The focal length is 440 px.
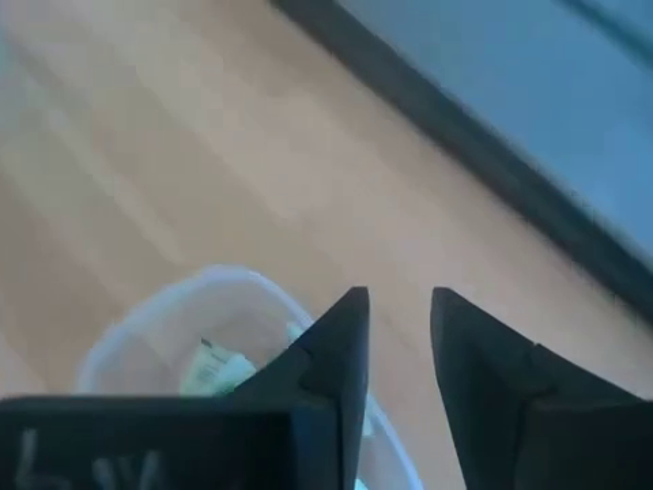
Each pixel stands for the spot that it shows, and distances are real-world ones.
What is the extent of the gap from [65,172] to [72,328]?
91mm

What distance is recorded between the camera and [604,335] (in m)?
0.227

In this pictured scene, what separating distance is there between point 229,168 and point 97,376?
0.419 feet

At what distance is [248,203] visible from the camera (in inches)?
9.93

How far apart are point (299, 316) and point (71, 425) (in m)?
0.189

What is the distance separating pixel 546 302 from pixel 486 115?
0.115 m

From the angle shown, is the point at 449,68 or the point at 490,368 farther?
the point at 449,68

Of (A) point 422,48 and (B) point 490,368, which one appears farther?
(A) point 422,48

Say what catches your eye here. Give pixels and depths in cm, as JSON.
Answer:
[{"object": "bin", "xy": [191, 339], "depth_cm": 22.6}]

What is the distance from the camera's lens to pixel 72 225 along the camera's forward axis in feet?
0.812

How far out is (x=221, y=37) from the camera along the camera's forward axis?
291 mm

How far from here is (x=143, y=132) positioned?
268 mm

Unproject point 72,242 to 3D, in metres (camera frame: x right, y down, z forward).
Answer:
(-0.136, -0.001, 0.244)

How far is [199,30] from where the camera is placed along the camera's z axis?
0.961ft

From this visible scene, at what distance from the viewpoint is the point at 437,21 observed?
0.290 meters

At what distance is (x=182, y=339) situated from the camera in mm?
226

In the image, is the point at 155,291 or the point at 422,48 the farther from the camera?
the point at 422,48

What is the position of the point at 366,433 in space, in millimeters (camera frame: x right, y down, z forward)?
(18, 84, 197)
